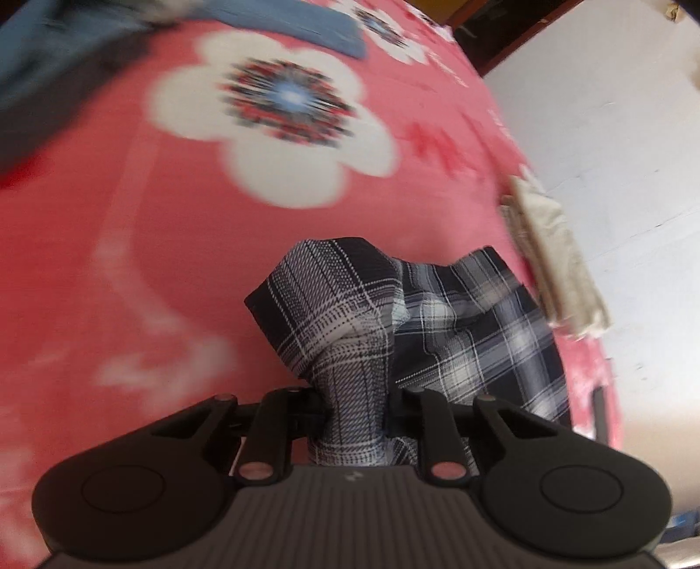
| estimated 3D distance, pixel <190, 152> to pixel <278, 116> (mm) | 90 |
| pixel <557, 91> depth estimate (mm) | 1110 |
| pixel <278, 116> depth beyond pixel <190, 152> (mm) | 52 |
| camera range to pixel <564, 324> (mm) | 349 |
| depth reading for pixel <328, 103> (mm) | 279 |
